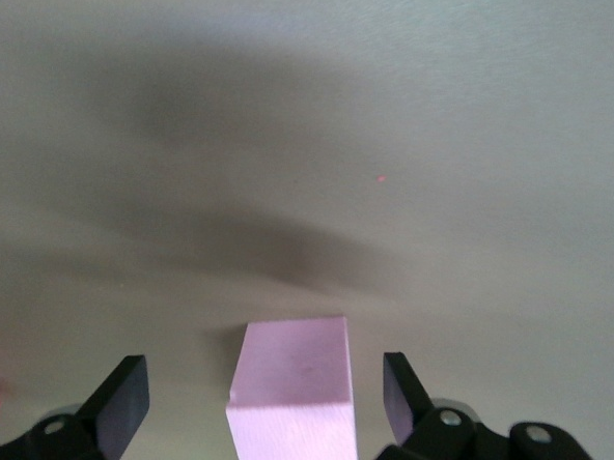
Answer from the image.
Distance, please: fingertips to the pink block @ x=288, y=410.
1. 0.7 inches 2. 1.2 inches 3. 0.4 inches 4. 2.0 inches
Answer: 2.
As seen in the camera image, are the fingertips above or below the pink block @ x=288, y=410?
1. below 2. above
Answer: 2.
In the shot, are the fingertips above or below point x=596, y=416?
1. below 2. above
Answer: 2.
